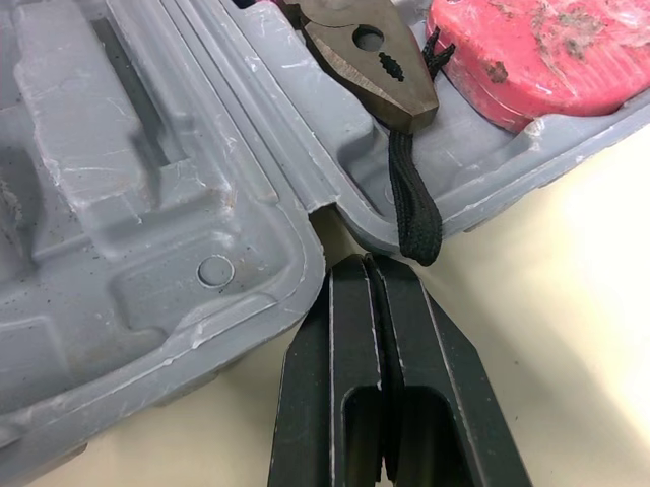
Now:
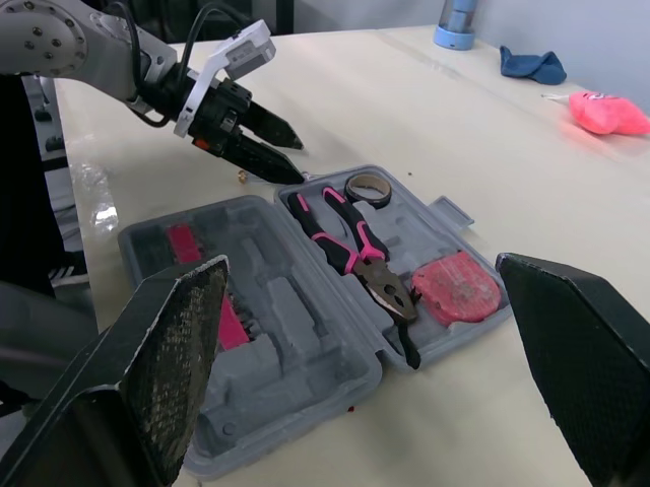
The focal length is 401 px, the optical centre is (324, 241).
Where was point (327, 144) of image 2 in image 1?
out of view
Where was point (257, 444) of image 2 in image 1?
out of view
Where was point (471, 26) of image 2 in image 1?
out of view
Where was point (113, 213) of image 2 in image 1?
out of view
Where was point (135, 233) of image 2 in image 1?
out of view
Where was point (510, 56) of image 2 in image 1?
out of view
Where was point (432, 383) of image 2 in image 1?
[463, 279]
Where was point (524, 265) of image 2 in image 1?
on the gripper
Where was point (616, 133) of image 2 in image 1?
out of view
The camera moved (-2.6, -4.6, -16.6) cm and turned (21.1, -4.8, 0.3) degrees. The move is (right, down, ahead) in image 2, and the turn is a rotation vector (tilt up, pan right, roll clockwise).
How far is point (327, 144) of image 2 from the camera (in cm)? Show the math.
In image 1: out of view, so can't triangulate
Depth by eye ≈ 45.3 cm
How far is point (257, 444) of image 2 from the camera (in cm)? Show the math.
In image 1: out of view, so can't triangulate
Depth by eye ≈ 20.4 cm
